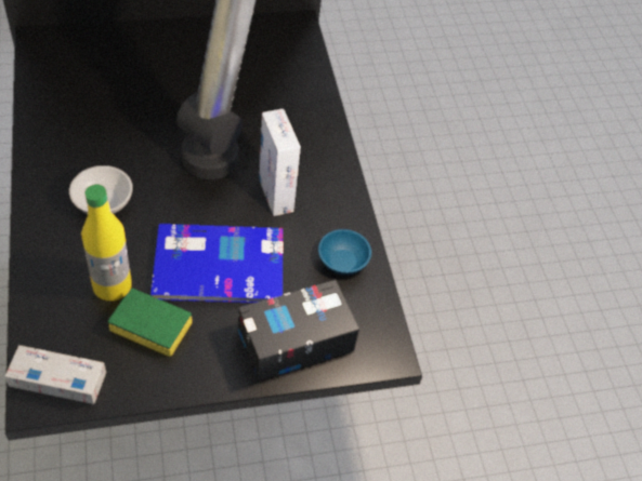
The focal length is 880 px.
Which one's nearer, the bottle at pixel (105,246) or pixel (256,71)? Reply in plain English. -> Of the two, the bottle at pixel (105,246) and pixel (256,71), the one nearest the camera is the bottle at pixel (105,246).
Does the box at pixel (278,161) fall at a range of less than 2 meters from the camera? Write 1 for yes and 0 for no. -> 1
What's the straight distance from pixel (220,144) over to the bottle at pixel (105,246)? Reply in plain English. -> The Euclidean distance from pixel (220,144) to the bottle at pixel (105,246) measures 0.31 meters.
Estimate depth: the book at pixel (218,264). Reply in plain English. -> The depth at the book at pixel (218,264) is 1.43 meters.
